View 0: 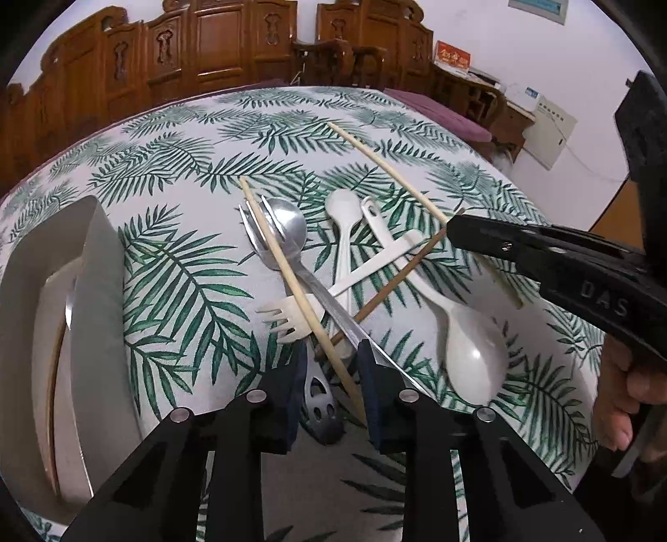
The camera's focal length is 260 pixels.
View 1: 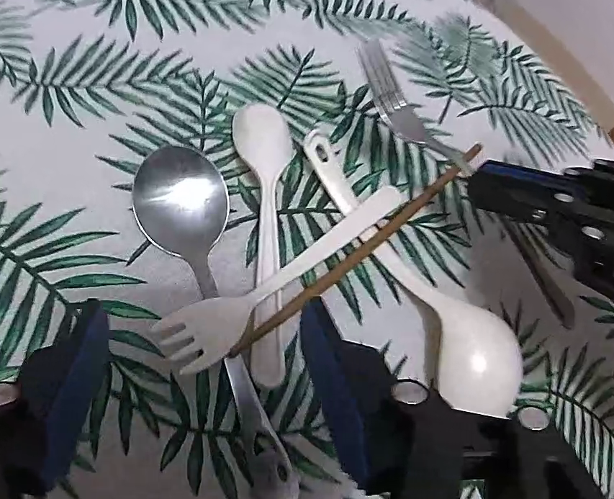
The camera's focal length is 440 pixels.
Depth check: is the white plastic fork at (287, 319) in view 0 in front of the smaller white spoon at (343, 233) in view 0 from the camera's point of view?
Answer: Yes
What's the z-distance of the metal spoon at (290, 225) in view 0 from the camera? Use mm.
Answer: Around 168 mm.
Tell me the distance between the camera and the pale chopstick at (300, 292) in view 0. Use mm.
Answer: 143 mm, roughly.
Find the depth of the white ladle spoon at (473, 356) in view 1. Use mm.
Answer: Looks like 188 mm.
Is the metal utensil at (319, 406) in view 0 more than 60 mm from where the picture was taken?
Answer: Yes
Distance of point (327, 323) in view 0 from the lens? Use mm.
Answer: The camera is 150 mm from point (327, 323) in view 0.
